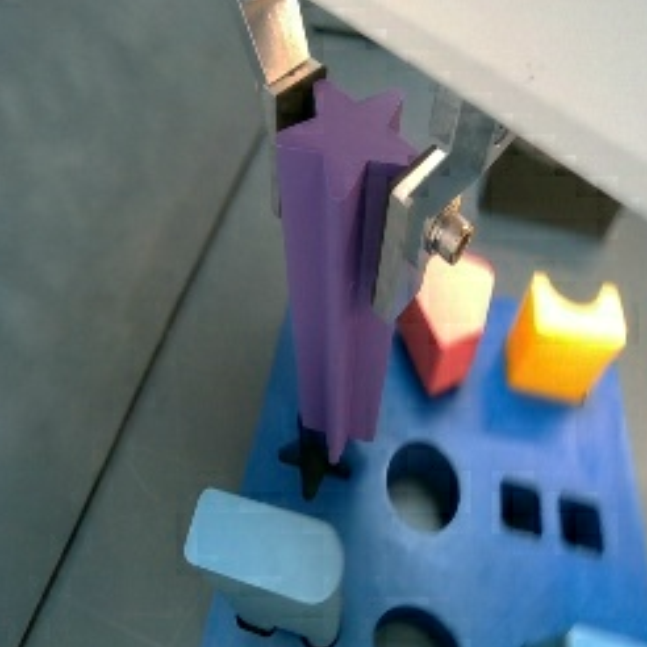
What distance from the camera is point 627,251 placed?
1.284 ft

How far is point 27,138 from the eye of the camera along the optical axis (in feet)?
0.990

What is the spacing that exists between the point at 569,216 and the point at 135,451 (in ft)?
1.370

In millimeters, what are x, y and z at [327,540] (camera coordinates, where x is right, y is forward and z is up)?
(1, 138, -55)

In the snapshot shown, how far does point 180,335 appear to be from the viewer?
361 mm

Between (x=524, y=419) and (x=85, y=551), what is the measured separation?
0.998ft

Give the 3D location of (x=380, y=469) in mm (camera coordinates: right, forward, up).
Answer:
(34, 252, -67)

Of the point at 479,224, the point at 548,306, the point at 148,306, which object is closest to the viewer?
the point at 548,306

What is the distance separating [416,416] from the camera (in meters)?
0.267

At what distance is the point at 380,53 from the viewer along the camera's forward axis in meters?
0.560

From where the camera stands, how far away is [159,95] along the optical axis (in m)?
0.387

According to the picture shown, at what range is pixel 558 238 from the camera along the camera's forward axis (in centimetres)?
40.2

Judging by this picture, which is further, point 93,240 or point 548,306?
point 93,240

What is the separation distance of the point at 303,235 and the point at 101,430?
251 millimetres

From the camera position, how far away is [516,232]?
40.6 centimetres

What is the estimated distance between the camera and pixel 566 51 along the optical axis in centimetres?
6.2

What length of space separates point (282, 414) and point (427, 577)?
0.369 ft

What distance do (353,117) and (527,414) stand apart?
204mm

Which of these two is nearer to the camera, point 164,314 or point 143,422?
point 143,422

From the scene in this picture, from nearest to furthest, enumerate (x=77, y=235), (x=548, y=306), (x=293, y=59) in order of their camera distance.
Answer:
(x=293, y=59), (x=548, y=306), (x=77, y=235)

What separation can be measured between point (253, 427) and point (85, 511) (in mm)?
129

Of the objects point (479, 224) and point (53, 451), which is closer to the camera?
point (53, 451)

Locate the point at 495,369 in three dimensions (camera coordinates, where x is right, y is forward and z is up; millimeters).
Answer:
(117, 280, -23)
